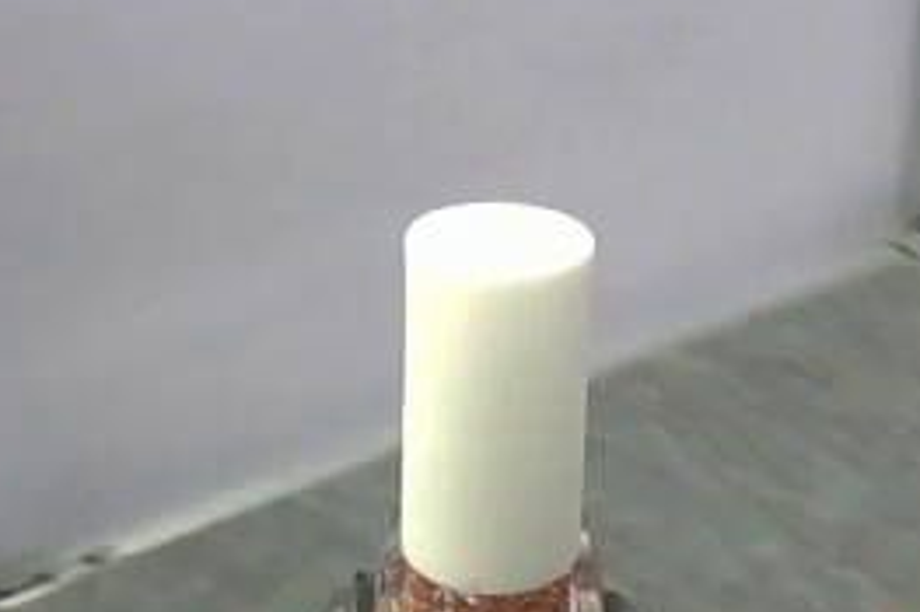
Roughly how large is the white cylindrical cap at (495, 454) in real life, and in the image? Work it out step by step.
True size ≈ 3.3 cm
Endpoints: (493, 593), (499, 205)
Size in pixels = √((499 − 493)² + (593 − 205)²) = 388 px
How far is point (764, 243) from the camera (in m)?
0.999
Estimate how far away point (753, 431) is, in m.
0.848
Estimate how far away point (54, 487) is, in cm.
84.9
